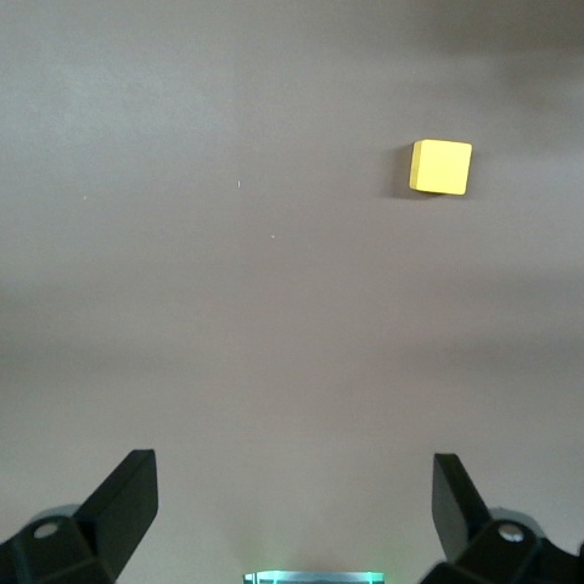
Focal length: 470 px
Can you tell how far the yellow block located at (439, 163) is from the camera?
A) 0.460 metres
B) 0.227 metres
A
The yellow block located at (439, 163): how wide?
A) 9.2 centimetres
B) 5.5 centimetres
B
